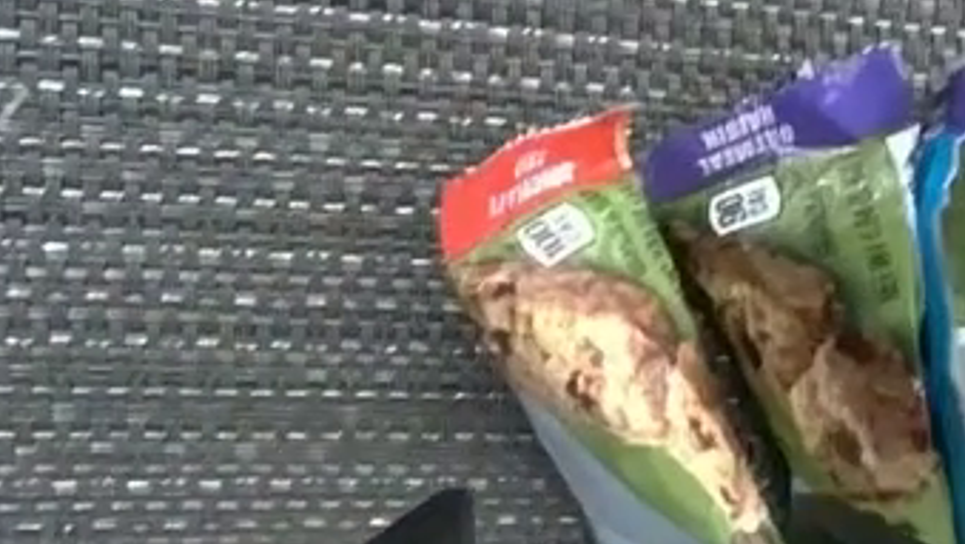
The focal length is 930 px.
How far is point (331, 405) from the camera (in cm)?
14.6
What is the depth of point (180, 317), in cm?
13.9
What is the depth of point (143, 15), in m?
0.130
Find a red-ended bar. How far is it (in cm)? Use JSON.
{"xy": [613, 462], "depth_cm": 13.2}
